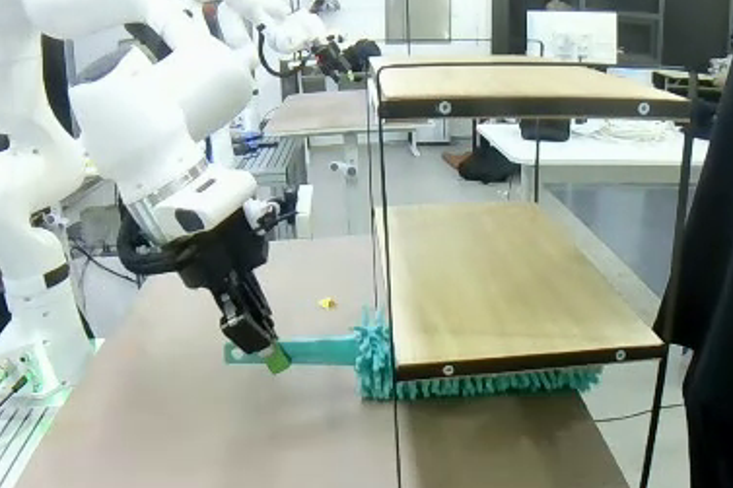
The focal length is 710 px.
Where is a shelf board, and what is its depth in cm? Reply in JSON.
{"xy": [498, 292], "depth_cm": 59.0}
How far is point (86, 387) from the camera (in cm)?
82.1
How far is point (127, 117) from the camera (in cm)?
50.3
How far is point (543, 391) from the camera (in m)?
0.734
